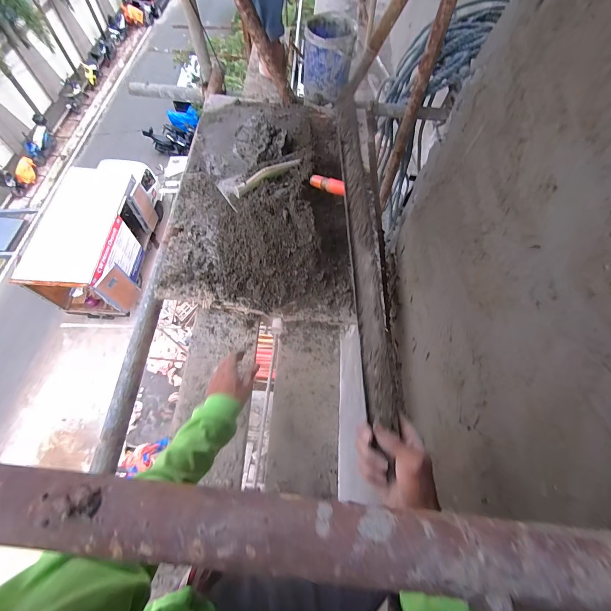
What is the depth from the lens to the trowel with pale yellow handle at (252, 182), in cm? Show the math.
Edge pixels: (231, 208), (300, 158)
True size across the view ≈ 24.1 cm
Size in the image = √((300 − 231)² + (208 − 158)²) = 85 px
Focal length ≈ 290 px
Distance from the camera = focal length × true size / size in the image = 290 × 24.1 / 85 = 82.2 cm
